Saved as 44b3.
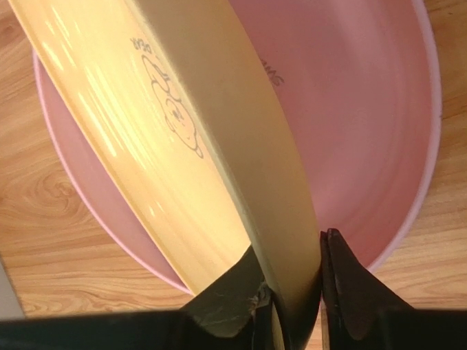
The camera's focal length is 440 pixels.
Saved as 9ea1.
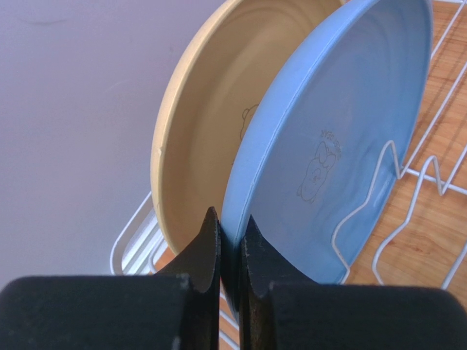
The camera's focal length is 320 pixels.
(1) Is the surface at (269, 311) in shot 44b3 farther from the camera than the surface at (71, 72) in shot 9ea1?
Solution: nope
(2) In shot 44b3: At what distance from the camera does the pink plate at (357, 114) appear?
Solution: 7.1 inches
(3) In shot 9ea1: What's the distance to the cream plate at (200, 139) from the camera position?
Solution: 6.2 inches
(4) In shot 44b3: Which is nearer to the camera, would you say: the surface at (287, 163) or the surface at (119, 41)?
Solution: the surface at (287, 163)
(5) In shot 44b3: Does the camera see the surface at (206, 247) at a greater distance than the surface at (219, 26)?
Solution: yep
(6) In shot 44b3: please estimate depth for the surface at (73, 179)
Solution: 9.8 inches
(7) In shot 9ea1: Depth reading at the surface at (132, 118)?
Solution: 12.7 inches
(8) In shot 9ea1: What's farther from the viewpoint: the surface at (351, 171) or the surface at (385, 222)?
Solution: the surface at (385, 222)
